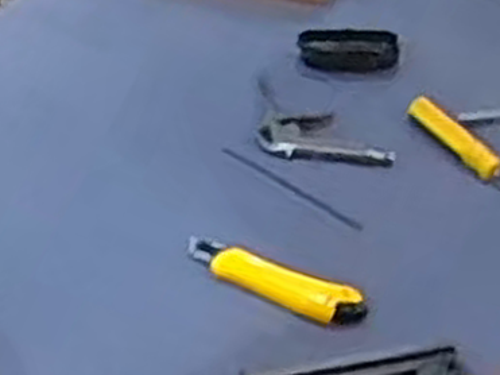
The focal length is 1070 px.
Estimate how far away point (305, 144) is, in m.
1.065
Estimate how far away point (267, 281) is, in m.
0.930
